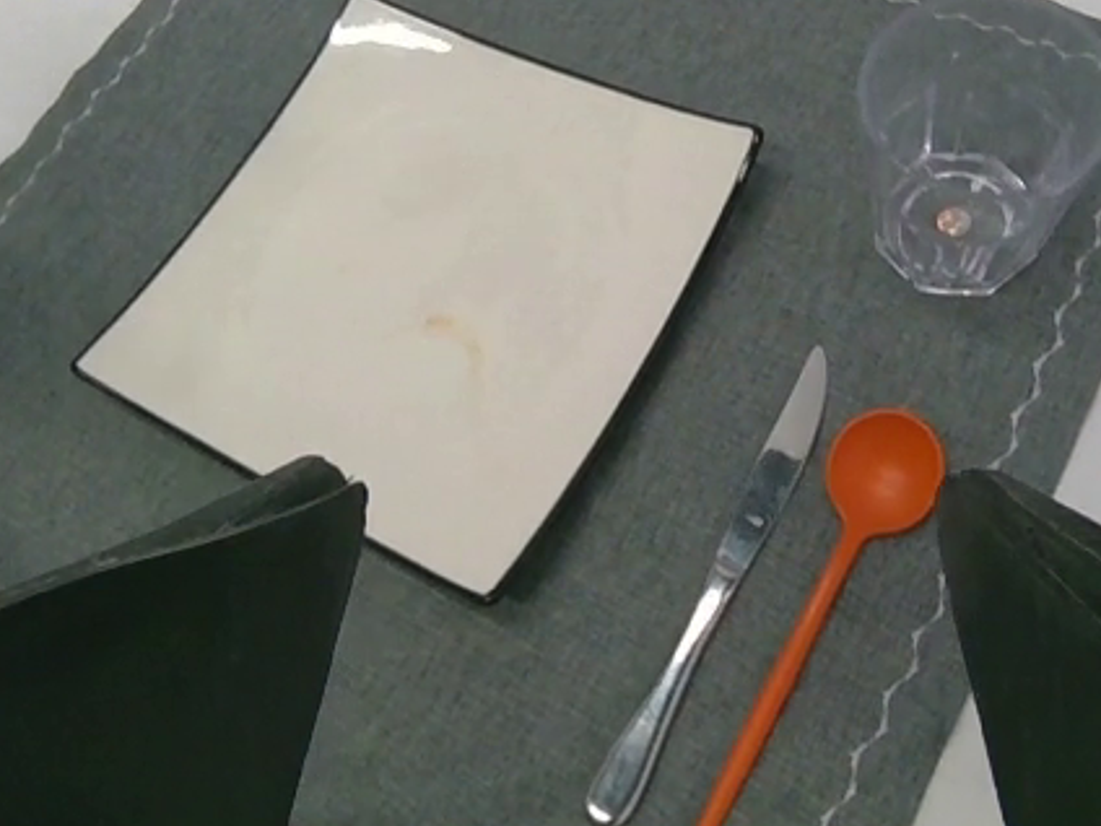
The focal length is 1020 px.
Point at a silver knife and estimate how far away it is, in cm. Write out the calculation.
Location: (621, 783)
Endpoints: (600, 824), (825, 373)
Size in pixels = sqrt((825 - 600)**2 + (824 - 373)**2) = 504 px
Actual size ~ 17.8 cm
Depth = focal length * actual size / size in pixels = 1020 * 17.8 / 504 = 36.0 cm
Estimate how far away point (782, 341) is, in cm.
39.8
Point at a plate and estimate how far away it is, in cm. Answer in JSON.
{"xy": [437, 276], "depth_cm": 42.0}
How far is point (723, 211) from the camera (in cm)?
40.3
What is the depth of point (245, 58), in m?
0.493
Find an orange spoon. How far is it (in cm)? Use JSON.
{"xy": [886, 466], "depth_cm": 36.2}
